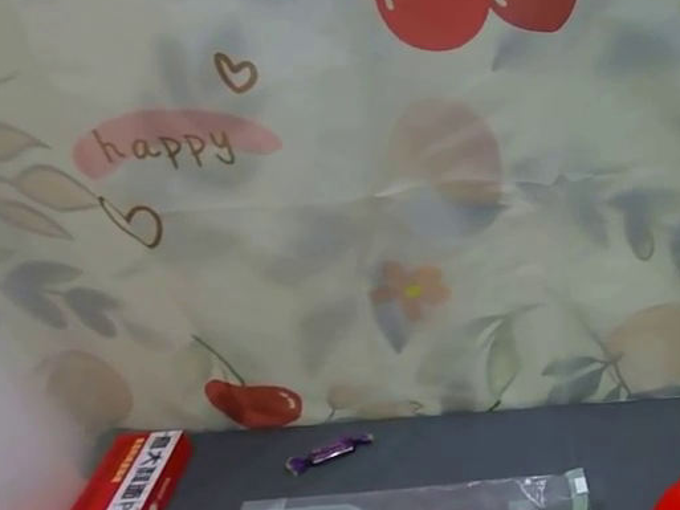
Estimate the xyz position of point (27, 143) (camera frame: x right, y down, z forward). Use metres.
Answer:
(-0.237, -0.093, 0.608)

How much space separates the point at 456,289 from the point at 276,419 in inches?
10.87

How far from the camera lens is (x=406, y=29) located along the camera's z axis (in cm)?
49.4

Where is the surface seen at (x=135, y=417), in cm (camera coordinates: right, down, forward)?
(-22.0, 20.1, 78.3)

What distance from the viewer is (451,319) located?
0.628 metres

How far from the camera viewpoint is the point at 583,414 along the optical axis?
0.660 metres

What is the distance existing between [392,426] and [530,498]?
209 mm

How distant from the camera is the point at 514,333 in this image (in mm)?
633

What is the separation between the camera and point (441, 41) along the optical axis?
0.494 meters

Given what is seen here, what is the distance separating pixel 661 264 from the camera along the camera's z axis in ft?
1.855

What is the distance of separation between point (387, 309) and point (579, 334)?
193mm

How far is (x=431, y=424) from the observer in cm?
69.9

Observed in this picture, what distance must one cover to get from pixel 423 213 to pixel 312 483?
0.315 m

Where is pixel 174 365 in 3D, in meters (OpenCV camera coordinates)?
(-0.167, 0.129, 0.734)

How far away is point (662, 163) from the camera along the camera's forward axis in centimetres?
51.0

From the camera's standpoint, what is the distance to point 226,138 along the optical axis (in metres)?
0.547
